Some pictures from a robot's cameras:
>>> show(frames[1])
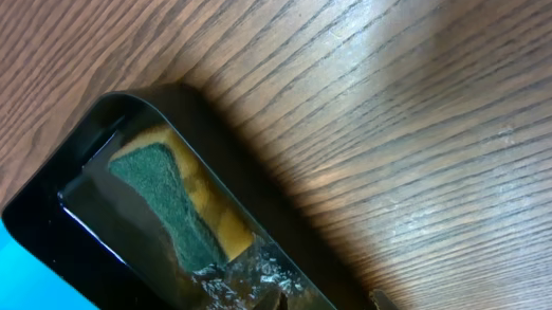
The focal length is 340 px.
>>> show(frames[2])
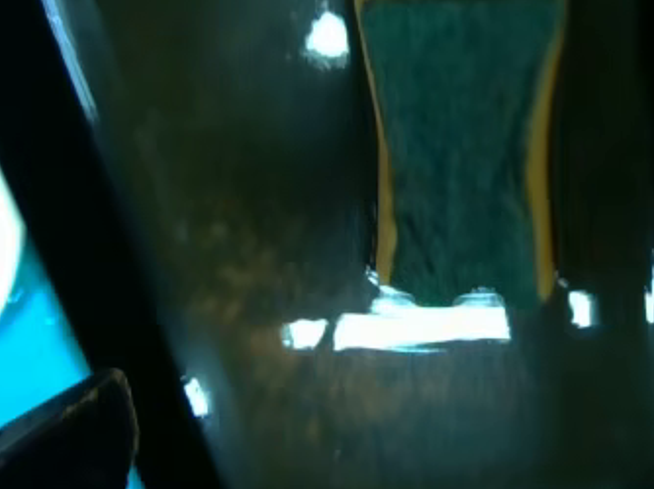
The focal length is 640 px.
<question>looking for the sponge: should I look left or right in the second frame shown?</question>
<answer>right</answer>
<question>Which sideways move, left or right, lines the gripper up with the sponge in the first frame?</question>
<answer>left</answer>
